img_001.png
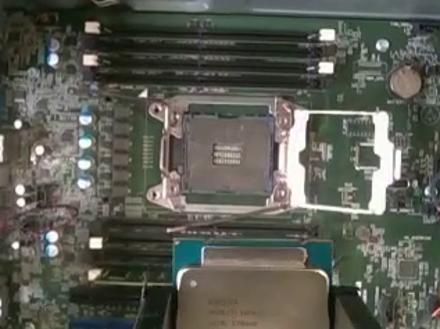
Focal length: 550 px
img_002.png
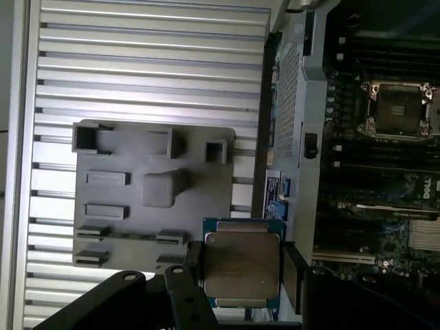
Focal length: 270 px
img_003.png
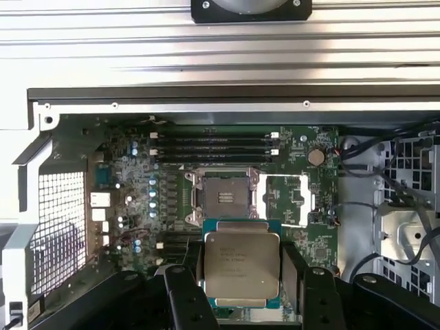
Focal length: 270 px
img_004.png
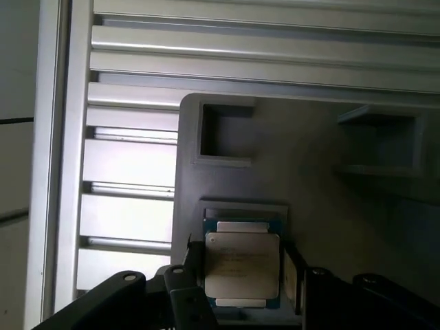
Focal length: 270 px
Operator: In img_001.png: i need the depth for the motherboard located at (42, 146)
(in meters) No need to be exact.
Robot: 0.35 m.
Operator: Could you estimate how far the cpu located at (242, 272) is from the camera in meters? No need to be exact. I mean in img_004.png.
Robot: 0.15 m.
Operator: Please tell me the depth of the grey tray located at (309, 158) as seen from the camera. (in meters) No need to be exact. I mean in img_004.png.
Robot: 0.18 m.
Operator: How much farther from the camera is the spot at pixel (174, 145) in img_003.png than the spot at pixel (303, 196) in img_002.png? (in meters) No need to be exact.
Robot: 0.13 m.
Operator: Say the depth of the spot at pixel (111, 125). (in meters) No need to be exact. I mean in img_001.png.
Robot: 0.36 m.
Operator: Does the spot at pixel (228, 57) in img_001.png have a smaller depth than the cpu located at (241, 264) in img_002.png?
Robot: No.
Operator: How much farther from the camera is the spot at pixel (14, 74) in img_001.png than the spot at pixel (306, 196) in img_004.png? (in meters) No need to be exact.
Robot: 0.17 m.
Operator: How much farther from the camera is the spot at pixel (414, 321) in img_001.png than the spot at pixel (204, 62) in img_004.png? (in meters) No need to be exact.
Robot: 0.18 m.
